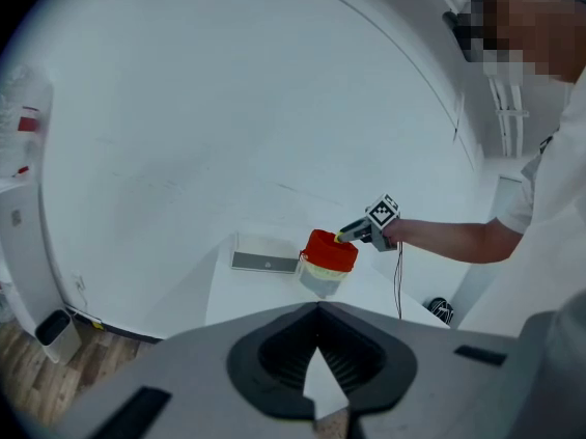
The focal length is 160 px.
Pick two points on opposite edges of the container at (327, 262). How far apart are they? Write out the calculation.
Real size ≈ 16.7 cm
Opposite edges: (301, 251), (345, 276)
Size in the image = √((345 − 301)² + (276 − 251)²) = 51 px
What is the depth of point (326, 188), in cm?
67.6
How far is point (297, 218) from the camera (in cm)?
66.7
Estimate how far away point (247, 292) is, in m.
0.40
